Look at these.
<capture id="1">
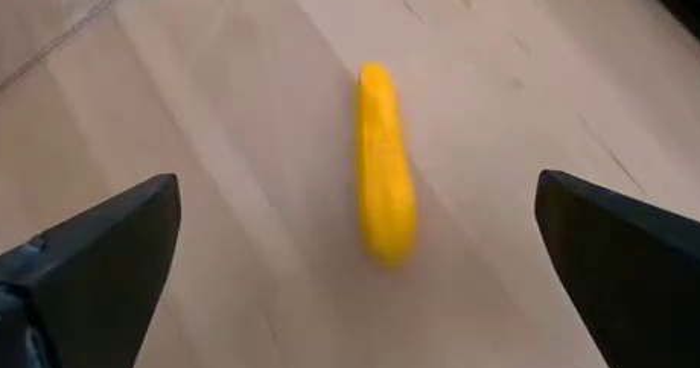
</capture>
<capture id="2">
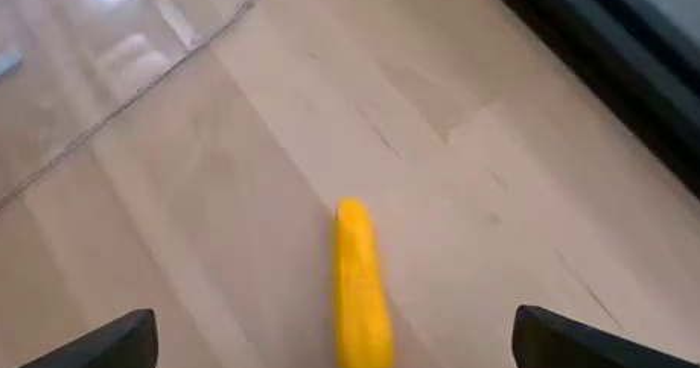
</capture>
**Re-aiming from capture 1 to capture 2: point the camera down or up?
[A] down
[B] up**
[B]

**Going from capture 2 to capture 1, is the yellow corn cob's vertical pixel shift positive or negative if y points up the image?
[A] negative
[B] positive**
[B]

